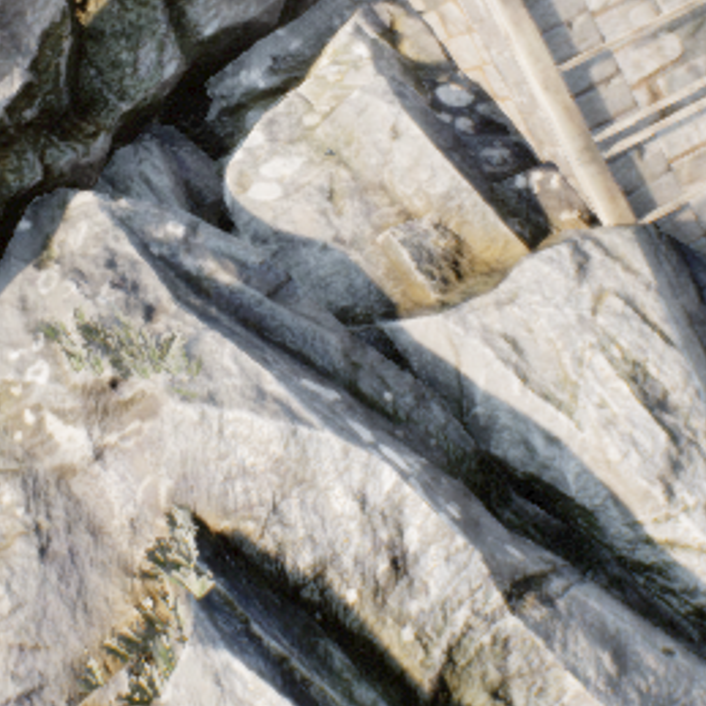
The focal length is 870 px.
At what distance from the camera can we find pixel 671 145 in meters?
8.51

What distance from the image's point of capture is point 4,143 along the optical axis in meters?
7.62

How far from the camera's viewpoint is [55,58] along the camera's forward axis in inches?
307

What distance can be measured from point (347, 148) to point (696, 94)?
10.4 ft

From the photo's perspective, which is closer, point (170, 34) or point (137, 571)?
point (137, 571)

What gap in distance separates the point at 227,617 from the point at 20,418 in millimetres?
2429

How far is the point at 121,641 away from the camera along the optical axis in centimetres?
659

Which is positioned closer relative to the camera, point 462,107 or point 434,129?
point 434,129

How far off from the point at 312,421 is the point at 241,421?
52cm

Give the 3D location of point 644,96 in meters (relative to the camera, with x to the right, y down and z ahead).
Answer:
(2.60, -2.40, 8.36)

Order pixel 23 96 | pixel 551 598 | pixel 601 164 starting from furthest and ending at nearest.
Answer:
pixel 601 164, pixel 23 96, pixel 551 598

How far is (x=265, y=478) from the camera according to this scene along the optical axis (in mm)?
6724

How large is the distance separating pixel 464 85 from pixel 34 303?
5055 millimetres

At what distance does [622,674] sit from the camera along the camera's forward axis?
6.65 metres

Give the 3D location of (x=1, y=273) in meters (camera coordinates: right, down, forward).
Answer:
(-3.31, -0.72, 7.80)

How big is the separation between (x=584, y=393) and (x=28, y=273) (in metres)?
4.79

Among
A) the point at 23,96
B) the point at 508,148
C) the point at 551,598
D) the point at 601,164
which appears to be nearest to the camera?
the point at 551,598

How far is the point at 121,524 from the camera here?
7.07m

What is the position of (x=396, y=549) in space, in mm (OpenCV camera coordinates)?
(219, 1266, 6604)

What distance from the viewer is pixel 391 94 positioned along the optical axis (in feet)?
27.7

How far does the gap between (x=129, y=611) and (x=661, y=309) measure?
4.79m

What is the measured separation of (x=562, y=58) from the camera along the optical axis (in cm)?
810

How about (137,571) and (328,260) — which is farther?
(328,260)
